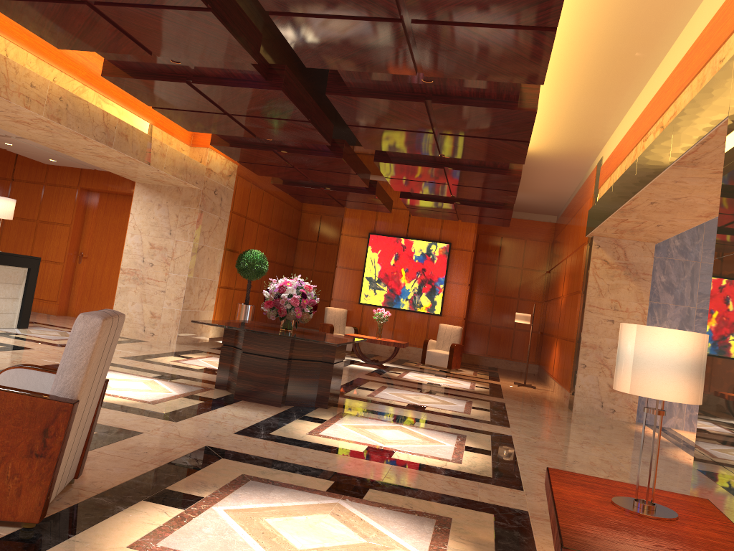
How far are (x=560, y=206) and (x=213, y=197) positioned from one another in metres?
8.37

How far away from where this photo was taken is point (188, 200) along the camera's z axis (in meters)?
11.2

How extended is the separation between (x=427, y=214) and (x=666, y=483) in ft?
28.8

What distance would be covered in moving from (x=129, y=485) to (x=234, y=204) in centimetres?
1024

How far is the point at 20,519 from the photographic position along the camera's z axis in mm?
2752

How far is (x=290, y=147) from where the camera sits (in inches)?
384

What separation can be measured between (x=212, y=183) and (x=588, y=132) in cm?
650

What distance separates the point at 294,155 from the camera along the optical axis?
32.3 ft

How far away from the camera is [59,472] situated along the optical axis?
9.71 ft

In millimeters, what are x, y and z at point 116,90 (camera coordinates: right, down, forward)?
(-3554, -2258, 9010)

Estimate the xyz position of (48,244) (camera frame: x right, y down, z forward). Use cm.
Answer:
(-660, -12, 1316)

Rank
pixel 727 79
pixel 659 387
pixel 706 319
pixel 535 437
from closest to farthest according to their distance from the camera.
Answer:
pixel 659 387
pixel 727 79
pixel 535 437
pixel 706 319

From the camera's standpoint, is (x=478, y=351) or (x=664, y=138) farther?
(x=478, y=351)

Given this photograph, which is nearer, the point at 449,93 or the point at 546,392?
the point at 449,93

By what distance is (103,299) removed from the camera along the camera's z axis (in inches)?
519

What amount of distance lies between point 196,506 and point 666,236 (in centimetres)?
778

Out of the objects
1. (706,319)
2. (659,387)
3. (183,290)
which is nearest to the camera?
(659,387)

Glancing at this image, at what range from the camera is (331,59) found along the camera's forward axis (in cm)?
566

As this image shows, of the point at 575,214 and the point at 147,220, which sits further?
the point at 575,214

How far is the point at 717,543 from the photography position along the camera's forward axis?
2.26 meters

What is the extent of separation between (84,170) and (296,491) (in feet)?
36.8

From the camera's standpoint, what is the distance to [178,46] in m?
5.88

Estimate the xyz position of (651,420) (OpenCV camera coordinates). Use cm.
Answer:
(430, 258, 961)
